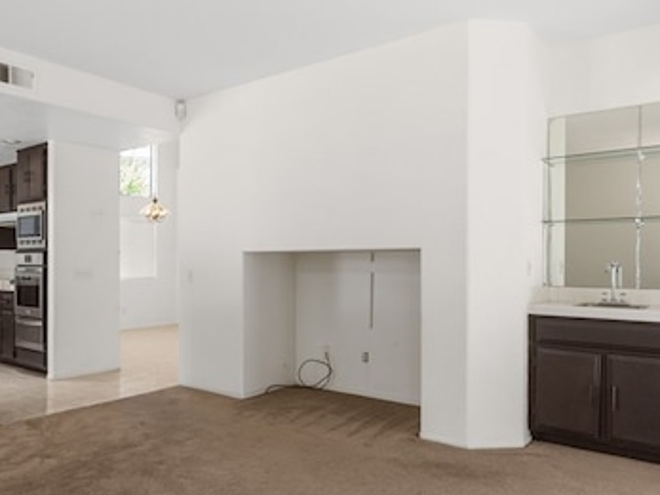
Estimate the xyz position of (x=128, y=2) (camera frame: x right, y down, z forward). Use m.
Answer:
(-1.26, -1.51, 3.61)

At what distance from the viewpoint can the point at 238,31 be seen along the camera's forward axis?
13.5 ft

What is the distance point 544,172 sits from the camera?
447 cm

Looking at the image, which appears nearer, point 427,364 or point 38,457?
point 38,457

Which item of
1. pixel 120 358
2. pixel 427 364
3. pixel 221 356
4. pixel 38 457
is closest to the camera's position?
pixel 38 457

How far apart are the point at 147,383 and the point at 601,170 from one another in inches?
177

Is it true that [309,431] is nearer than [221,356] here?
Yes

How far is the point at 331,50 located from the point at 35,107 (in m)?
2.45

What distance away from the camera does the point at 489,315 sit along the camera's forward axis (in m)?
3.99

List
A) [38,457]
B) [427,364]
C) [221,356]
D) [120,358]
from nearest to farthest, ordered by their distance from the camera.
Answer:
[38,457] → [427,364] → [221,356] → [120,358]

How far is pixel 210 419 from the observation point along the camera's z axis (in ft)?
14.5

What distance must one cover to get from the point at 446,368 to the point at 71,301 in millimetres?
4070

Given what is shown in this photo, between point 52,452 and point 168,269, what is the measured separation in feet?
25.5

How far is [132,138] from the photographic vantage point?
5.84 meters

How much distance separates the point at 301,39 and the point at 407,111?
3.05ft

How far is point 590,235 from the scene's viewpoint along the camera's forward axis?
4.40m

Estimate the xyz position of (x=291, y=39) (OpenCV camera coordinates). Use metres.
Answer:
(-0.29, -1.49, 4.27)

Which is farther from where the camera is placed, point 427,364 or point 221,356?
point 221,356

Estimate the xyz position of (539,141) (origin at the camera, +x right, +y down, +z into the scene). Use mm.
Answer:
(1498, -752, 4384)

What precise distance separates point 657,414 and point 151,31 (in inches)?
162

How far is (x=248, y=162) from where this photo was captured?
5224 mm

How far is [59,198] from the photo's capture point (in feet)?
19.3

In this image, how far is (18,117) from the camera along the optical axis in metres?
4.91
